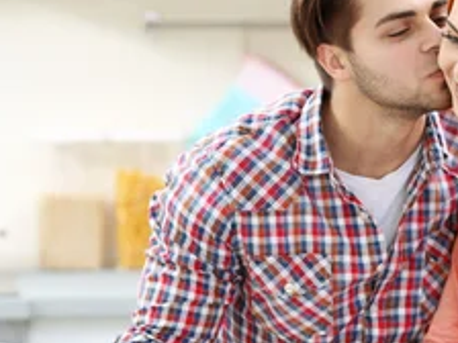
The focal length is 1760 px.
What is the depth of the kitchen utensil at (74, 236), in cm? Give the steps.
Endpoints: (74, 194), (74, 270)
Real size ~ 17.3 cm
Size in pixels = 270 - 194 = 76 px
Depth = focal length * real size / size in pixels = 1760 * 17.3 / 76 = 400.6 cm
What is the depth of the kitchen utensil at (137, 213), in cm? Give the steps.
Endpoints: (139, 169), (130, 269)
Real size ~ 22.7 cm
Size in pixels = sqrt((139 - 130)**2 + (269 - 169)**2) = 100 px
Depth = focal length * real size / size in pixels = 1760 * 22.7 / 100 = 399.5 cm
